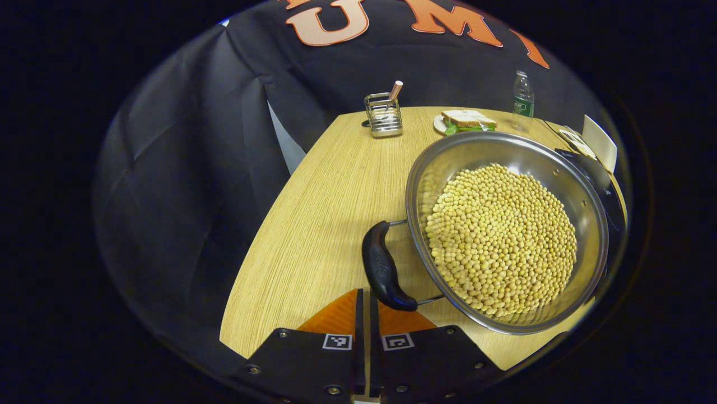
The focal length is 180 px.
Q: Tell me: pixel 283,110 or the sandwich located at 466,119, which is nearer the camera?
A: The sandwich located at 466,119
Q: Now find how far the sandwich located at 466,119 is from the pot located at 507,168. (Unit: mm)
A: 130 millimeters
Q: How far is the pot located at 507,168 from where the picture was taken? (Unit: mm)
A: 190 millimeters
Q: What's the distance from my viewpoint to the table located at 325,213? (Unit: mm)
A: 235 millimeters
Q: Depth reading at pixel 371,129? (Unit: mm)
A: 339 millimeters
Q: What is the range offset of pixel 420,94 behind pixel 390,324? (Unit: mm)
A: 407 millimeters
